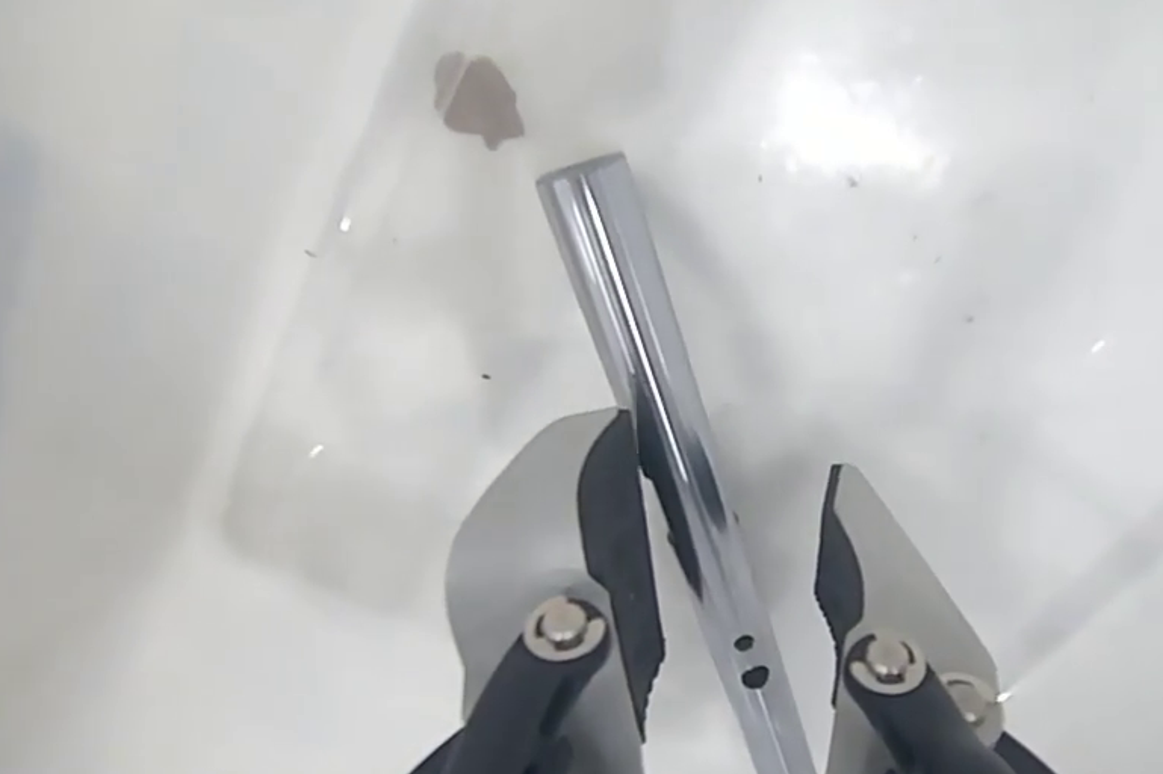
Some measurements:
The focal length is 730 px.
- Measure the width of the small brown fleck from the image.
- Best guess: 1.1cm.
